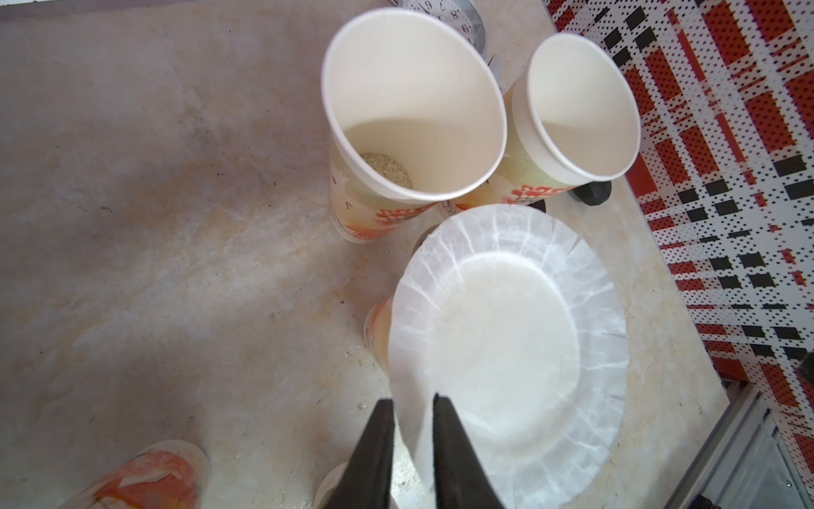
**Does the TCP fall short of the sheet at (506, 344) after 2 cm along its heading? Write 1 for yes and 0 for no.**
1

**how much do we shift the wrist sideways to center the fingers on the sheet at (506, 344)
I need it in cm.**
That's 4.2 cm right.

